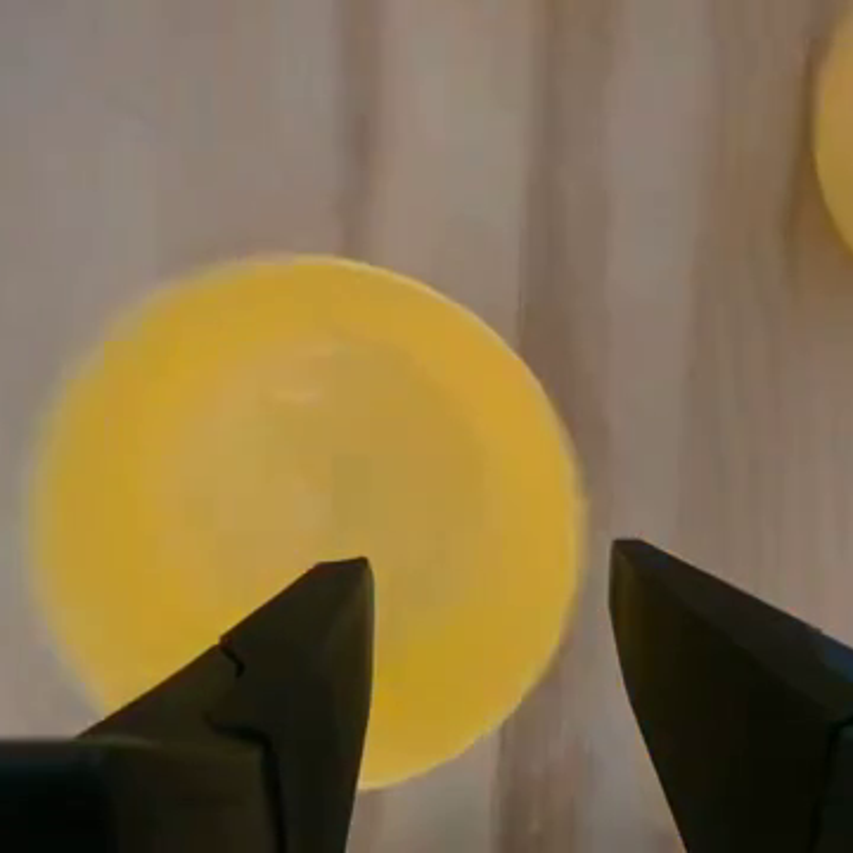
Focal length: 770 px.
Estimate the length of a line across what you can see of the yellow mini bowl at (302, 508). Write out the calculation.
Physical span ≈ 12.1 cm
Opposite edges: (44, 430), (577, 590)
Span in pixels = sqrt((577 - 44)^2 + (590 - 430)^2) = 556 px
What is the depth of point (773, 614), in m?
0.080
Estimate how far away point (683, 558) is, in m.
0.215
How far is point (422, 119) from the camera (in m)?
0.195
